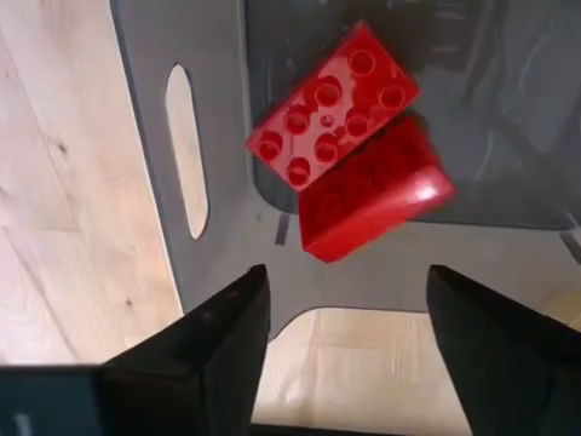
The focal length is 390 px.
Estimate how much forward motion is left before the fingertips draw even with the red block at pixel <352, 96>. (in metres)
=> Still 0.051 m.
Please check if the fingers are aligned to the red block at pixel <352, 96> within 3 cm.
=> No
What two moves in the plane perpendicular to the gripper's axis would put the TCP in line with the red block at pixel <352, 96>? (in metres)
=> It's 0.004 m right and 0.050 m up in the gripper's frame.
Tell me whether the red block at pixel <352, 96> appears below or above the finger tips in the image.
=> The red block at pixel <352, 96> appears above the finger tips in the image.
